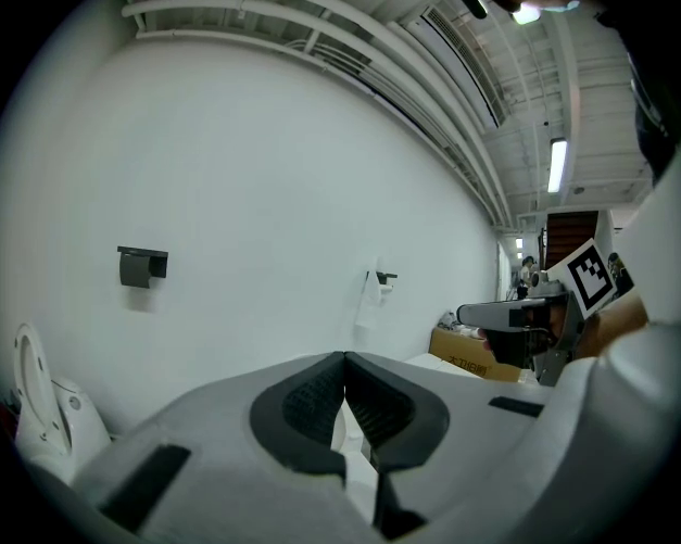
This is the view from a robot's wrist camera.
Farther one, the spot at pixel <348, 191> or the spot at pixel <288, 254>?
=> the spot at pixel <348, 191>
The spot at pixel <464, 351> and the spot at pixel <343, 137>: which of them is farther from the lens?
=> the spot at pixel <464, 351>
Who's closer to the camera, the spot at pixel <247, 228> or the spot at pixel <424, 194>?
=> the spot at pixel <247, 228>
